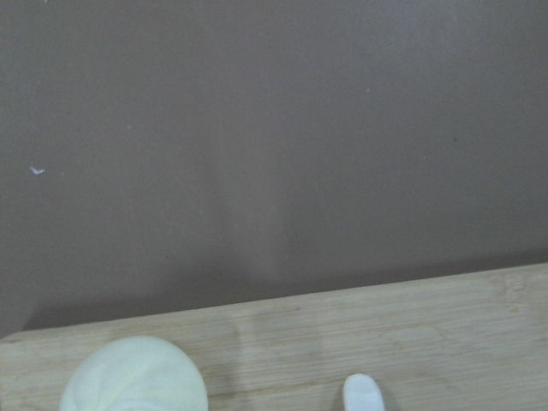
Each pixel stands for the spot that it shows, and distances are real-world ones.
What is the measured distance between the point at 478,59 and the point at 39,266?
0.257 meters

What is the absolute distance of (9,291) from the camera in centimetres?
20.1

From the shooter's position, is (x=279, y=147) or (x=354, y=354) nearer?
(x=354, y=354)

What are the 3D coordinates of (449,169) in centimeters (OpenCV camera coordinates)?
(9.3, -2.0, 21.2)

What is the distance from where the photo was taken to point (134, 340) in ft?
0.547

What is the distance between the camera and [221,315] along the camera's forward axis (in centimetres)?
18.7

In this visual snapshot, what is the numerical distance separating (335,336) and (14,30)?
0.230m

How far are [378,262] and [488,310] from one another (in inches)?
2.18

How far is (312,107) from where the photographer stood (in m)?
0.213

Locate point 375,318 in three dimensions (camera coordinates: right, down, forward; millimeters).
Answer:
(48, 52, 188)

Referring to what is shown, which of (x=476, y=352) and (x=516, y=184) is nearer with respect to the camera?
(x=476, y=352)

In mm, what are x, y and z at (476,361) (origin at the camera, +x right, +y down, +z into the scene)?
(95, 73, 187)

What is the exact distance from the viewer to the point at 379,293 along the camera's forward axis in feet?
0.622

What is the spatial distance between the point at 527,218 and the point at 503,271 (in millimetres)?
36

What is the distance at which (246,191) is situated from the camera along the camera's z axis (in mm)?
208

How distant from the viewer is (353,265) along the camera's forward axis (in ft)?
0.677

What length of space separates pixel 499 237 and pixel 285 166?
0.119 meters

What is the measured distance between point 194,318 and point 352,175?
0.350 ft

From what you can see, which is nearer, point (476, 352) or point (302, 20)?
point (476, 352)

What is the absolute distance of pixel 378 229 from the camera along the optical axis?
0.208 meters

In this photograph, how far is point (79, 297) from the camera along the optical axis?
201 mm
